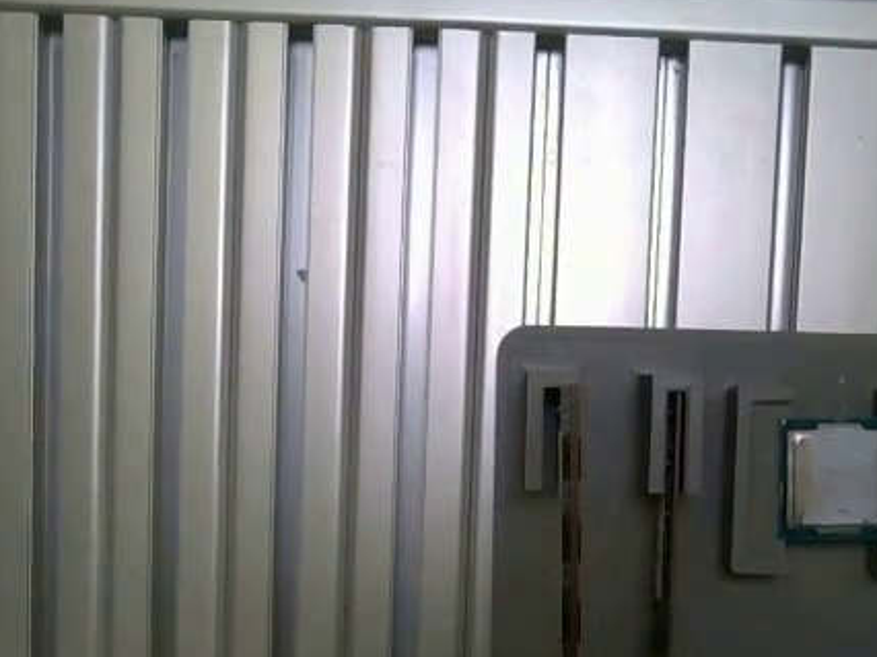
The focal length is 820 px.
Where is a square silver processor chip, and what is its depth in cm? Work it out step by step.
Position in the image: (840, 493)
Edge pixels: (840, 423), (840, 536)
Size in pixels = 536 − 423 = 113 px
Real size ≈ 3.4 cm
Distance = focal length × real size ÷ size in pixels = 820 × 3.4 ÷ 113 = 24.7 cm
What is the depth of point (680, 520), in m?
0.26
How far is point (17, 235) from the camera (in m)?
0.26
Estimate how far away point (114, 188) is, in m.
0.26
